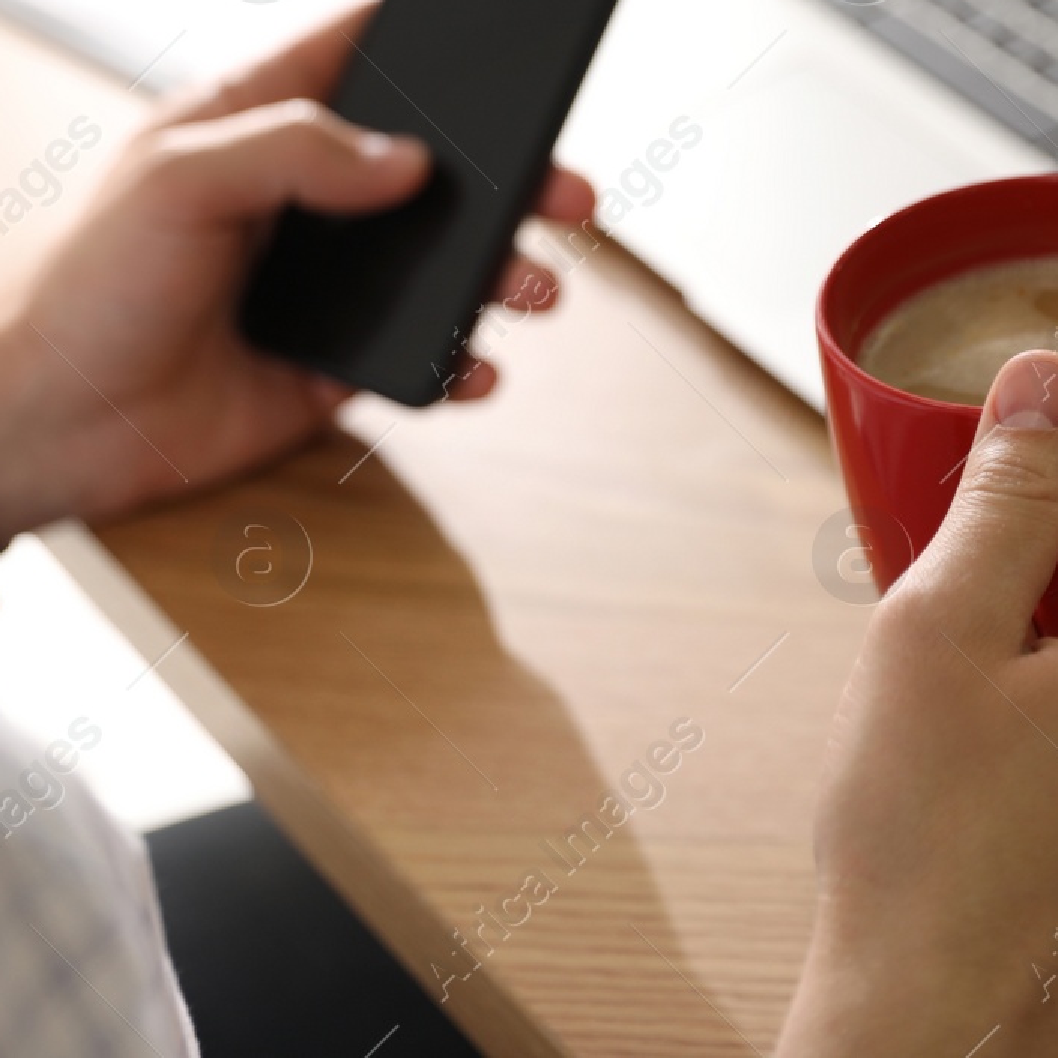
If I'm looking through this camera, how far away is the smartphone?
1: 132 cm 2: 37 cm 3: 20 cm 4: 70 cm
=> 4
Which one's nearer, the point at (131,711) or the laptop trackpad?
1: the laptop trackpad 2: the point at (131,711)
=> 1
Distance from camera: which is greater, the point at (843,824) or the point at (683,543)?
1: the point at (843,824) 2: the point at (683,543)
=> 2
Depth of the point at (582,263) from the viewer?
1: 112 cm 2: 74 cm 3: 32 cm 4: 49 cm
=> 2
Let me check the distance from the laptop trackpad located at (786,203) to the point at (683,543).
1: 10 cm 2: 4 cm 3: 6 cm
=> 1
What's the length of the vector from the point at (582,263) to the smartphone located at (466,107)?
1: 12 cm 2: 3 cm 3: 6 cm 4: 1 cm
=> 3
